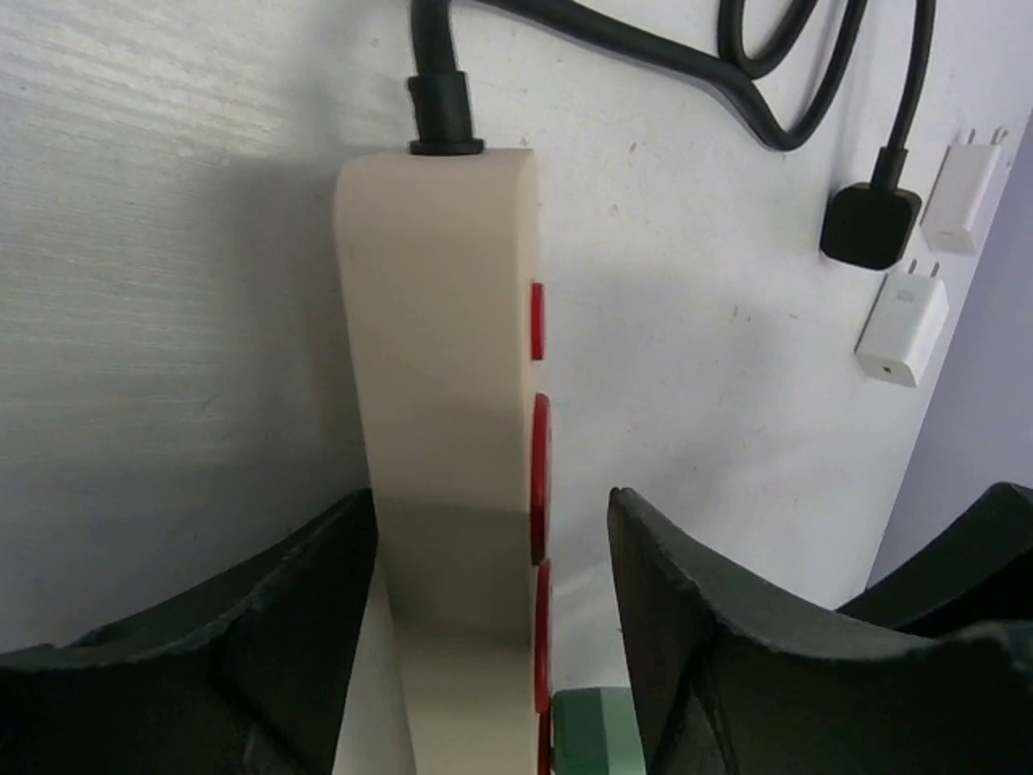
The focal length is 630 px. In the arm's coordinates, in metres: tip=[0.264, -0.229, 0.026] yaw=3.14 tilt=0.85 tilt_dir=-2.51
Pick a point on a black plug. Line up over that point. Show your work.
Black plug: pixel (872, 226)
Where the gripper would land: (438, 464)
Error right in the picture ≈ 0.229 m
Error up in the picture ≈ 0.043 m
Picture right, in the arm's axes = (cos(yaw), sin(yaw)) = (cos(3.14), sin(3.14)) = (-1.000, 0.002)
Picture up, in the arm's axes = (-sin(yaw), cos(yaw)) = (-0.002, -1.000)
Move = error right × picture right + error up × picture up = 0.229 × (-1.000, 0.002) + 0.043 × (-0.002, -1.000) = (-0.229, -0.043) m
New position = tip + move = (0.264, -0.229) + (-0.229, -0.043) = (0.035, -0.272) m
Length of the move = √((-0.229)² + (-0.043)²) = 0.233 m
Lined up before the move (within 0.02 m)? 0.233 ≥ 0.02, so no
